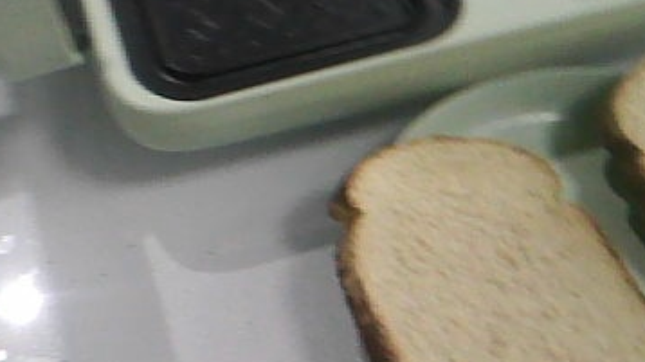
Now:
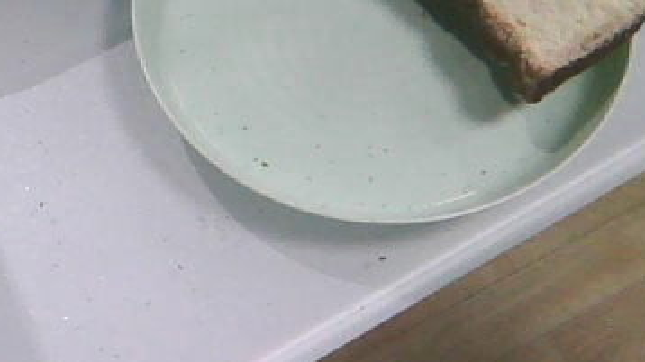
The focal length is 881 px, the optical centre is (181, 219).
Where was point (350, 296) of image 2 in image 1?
out of view
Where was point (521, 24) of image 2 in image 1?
out of view
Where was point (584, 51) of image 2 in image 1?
out of view
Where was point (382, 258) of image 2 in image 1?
out of view
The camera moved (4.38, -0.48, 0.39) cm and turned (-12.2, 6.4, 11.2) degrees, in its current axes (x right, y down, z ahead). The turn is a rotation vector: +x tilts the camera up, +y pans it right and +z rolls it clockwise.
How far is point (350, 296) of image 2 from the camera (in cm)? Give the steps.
Same point in image 1: out of view, so can't triangulate
Estimated depth: about 31.1 cm
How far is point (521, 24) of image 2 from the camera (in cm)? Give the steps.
Same point in image 1: out of view, so can't triangulate
Estimated depth: about 31.0 cm
